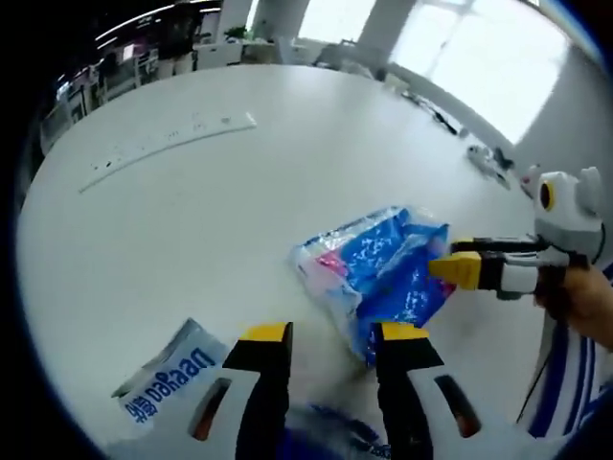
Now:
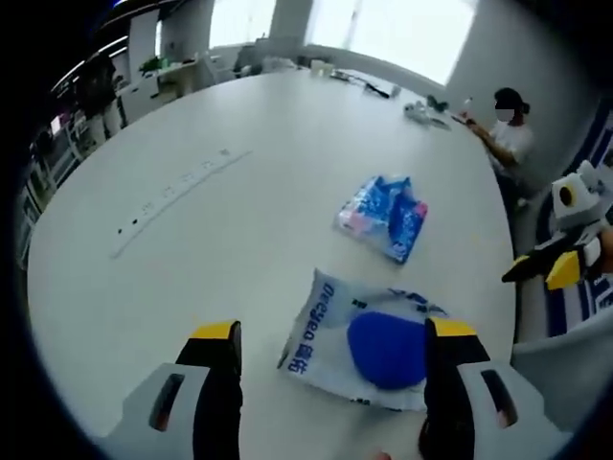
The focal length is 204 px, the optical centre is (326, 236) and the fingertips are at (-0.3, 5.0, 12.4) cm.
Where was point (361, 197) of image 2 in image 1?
[354, 234]
